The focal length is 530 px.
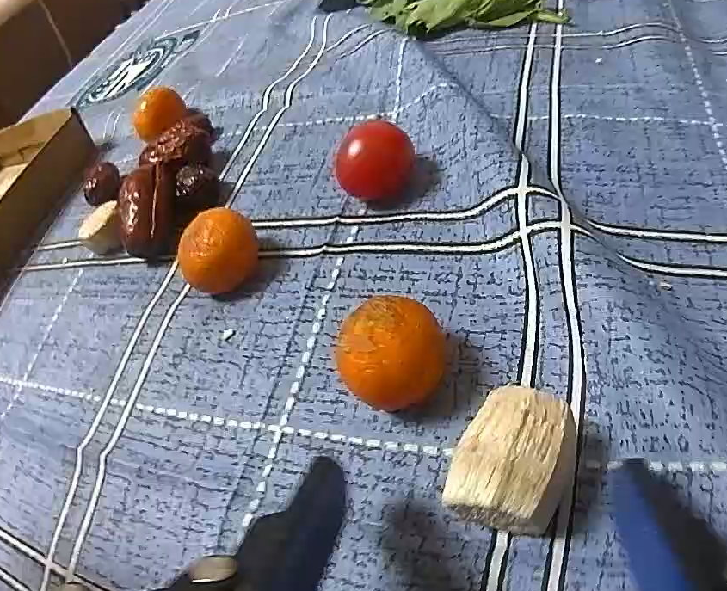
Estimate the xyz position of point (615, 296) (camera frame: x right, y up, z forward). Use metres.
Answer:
(0.066, 0.000, 0.129)

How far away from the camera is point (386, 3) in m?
0.339

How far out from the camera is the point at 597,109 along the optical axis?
19.9cm

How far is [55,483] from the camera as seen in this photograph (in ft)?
0.559

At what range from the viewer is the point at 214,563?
7.8 centimetres

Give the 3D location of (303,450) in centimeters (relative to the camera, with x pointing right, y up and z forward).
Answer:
(-1.8, -4.4, 14.7)

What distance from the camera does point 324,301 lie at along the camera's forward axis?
0.179 metres

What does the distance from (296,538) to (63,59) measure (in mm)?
1767

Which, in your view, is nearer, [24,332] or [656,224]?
[656,224]

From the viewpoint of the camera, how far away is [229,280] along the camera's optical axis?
18.9 centimetres

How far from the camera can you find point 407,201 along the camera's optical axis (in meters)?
0.197

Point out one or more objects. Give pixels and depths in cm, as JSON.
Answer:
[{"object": "orange", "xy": [391, 351], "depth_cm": 13.1}]

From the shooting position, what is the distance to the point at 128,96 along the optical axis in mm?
385

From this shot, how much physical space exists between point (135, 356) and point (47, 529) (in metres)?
0.077

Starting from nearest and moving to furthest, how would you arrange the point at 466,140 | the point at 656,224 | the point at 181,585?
the point at 181,585
the point at 656,224
the point at 466,140

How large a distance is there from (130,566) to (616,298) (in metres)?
0.166

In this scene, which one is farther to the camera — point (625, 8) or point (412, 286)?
point (625, 8)

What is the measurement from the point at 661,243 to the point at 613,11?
18.4 cm
